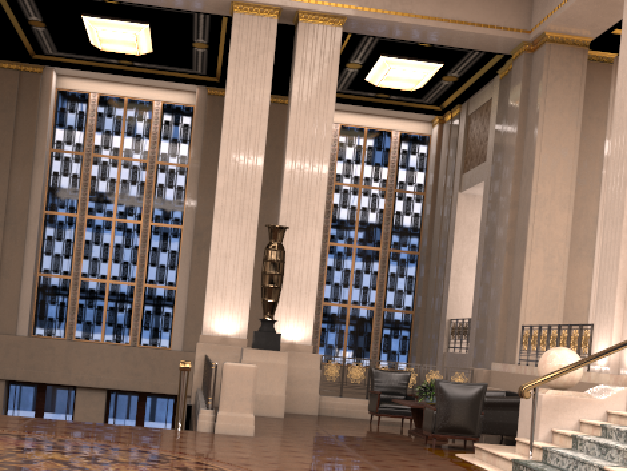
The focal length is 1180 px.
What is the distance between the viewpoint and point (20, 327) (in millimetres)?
24824

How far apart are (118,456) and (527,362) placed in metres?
9.05

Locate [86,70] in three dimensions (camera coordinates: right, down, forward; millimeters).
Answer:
(-4734, -3419, 25176)

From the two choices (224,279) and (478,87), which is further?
(478,87)

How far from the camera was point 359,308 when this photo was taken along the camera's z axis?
2618cm

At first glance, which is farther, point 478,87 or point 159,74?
point 159,74

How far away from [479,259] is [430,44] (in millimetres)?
4026

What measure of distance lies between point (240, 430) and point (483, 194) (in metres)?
9.96

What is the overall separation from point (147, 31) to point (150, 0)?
234 centimetres

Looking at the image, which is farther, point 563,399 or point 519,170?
point 519,170

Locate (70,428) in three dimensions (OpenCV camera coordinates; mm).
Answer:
(-2493, 1987, 12038)

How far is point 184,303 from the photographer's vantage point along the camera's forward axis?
25.2m

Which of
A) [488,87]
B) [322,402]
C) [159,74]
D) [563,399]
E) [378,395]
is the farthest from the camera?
[159,74]

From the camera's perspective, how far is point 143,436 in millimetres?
11897

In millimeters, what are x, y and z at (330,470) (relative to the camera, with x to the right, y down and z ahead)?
(147, 2089, 10329)

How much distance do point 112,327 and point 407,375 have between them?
9.70 meters

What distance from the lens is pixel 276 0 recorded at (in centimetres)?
1886

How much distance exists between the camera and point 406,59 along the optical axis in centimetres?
2183

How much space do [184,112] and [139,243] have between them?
9.93ft

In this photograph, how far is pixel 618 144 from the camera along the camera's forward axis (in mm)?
14245

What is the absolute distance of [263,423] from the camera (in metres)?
15.4

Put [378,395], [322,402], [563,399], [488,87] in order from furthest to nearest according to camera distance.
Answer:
[488,87], [322,402], [378,395], [563,399]

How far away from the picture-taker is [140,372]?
80.7 ft
